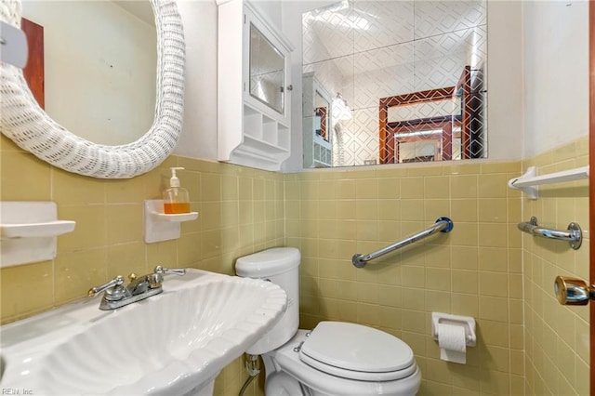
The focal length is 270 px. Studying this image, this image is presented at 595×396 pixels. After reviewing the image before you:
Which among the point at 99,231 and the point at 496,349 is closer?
the point at 99,231

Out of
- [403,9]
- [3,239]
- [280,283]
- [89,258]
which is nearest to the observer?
[3,239]

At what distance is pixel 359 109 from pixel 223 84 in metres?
0.72

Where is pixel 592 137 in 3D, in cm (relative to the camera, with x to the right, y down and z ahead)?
(48, -10, 44)

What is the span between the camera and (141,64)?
0.77 meters

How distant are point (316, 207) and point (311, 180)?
149 mm

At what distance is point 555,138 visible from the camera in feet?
2.81

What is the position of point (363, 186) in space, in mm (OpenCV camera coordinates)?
(337, -59, 1376)

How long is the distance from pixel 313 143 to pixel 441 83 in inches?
26.4

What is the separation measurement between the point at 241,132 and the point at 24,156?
0.60 meters

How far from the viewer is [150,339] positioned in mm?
642

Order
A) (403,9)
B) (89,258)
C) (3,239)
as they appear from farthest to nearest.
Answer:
1. (403,9)
2. (89,258)
3. (3,239)

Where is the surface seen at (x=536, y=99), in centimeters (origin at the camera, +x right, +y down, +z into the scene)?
(89, -37, 101)

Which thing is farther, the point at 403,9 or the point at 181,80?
the point at 403,9

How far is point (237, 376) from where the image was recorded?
3.61ft

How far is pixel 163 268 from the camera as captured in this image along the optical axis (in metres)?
0.74

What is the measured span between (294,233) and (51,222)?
1094 mm

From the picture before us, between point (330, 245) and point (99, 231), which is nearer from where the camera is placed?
point (99, 231)

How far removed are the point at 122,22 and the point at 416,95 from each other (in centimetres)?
120

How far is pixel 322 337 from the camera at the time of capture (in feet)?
3.57

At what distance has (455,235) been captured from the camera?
1.23 meters

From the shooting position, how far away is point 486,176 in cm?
118

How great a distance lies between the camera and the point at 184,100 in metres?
0.91
